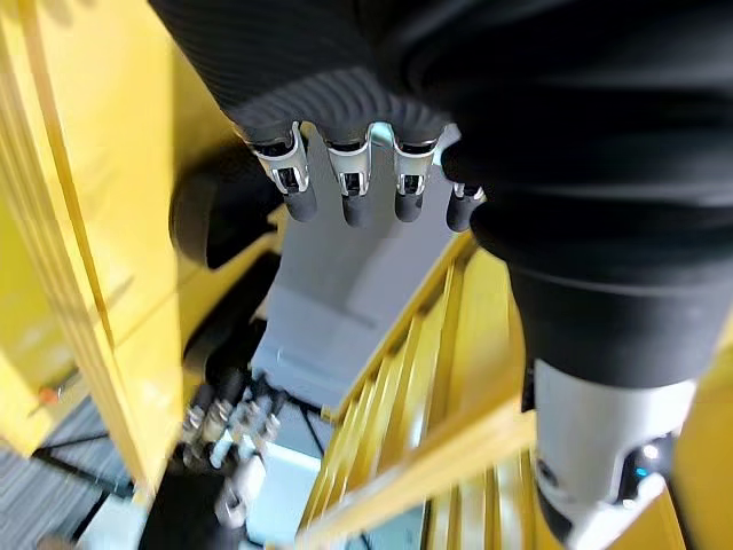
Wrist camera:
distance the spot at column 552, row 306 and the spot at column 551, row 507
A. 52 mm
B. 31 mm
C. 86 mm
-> A. 52 mm
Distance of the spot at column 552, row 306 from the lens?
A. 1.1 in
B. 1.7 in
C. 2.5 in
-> C. 2.5 in
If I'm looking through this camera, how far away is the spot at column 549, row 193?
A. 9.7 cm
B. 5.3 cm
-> B. 5.3 cm
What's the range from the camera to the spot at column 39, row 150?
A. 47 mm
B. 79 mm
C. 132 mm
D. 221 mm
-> D. 221 mm
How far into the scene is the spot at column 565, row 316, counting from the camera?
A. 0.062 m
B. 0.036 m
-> A. 0.062 m
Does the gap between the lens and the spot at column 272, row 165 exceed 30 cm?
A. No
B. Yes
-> A. No
